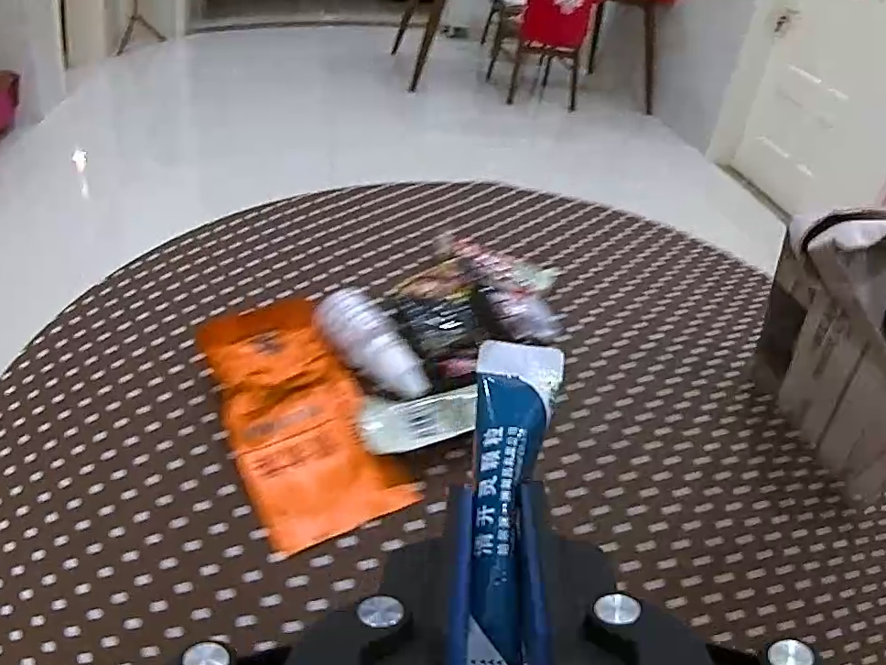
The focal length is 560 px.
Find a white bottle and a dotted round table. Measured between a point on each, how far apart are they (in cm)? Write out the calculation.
White bottle: at (367, 343), depth ≈ 24.1 cm
Dotted round table: at (120, 481), depth ≈ 19.1 cm
Offset in the image plane ≈ 11.3 cm
Depth offset = 24.1 - 19.1 = 5.0 cm
Distance = √(offset in the image plane² + depth offset²) = √(11.3² + 5.0²) = 12.4 cm
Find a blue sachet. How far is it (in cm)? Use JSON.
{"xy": [508, 426], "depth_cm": 13.3}
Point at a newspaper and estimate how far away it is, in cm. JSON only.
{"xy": [851, 371], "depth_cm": 23.2}
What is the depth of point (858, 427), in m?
0.236
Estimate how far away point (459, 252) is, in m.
0.313
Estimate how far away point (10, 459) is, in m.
0.182
